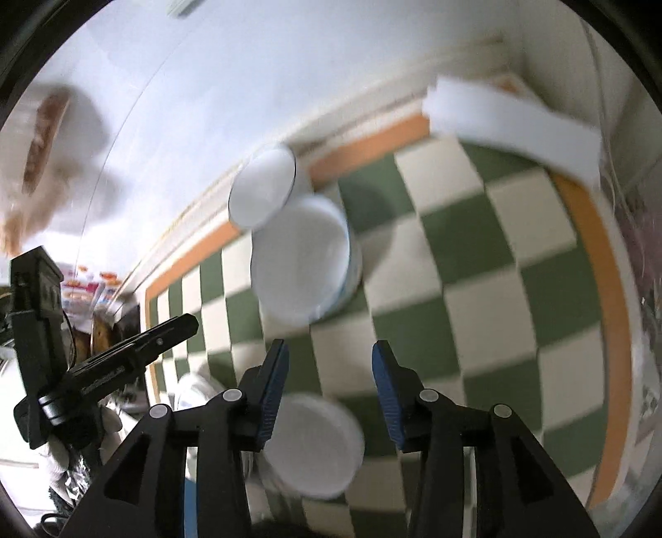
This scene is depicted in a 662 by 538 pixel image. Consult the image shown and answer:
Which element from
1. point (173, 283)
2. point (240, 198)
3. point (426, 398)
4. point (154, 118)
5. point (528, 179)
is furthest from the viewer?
point (173, 283)

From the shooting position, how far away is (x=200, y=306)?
0.410 m

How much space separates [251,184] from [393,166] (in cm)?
18.0

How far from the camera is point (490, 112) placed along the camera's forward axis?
172 millimetres

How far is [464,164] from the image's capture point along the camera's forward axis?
0.212 metres

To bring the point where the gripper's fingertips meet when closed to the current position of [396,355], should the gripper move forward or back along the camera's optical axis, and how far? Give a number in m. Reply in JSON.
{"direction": "forward", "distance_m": 0.101}

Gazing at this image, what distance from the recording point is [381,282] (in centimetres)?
24.8

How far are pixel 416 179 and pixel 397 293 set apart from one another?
0.388 feet

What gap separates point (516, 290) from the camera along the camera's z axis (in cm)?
18.0

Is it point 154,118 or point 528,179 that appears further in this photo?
point 154,118

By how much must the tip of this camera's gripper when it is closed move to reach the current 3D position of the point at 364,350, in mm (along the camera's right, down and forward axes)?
(32, 32, 118)

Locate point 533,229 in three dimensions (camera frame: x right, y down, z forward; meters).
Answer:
(0.181, -0.047, 0.174)

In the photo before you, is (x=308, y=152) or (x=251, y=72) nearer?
(x=251, y=72)

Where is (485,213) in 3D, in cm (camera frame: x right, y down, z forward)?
(14.2, -6.3, 20.0)

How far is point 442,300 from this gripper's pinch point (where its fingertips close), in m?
0.132

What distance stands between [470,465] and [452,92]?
0.372 metres

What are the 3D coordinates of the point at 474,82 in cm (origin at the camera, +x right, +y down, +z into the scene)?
(15.0, -20.8, 17.5)

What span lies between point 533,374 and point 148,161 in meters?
0.506

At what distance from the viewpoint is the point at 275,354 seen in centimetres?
10.5

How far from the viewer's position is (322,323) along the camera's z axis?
27.7cm

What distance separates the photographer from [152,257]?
503mm

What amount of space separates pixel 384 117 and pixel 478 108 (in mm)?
121

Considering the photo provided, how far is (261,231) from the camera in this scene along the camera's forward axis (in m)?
0.247

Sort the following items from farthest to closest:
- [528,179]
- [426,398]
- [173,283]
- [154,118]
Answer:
[173,283]
[154,118]
[528,179]
[426,398]

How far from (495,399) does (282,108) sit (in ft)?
1.254

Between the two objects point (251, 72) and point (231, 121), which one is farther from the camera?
point (231, 121)

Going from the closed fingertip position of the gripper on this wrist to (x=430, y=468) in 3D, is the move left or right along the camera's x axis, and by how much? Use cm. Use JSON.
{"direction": "right", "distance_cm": 2.3}
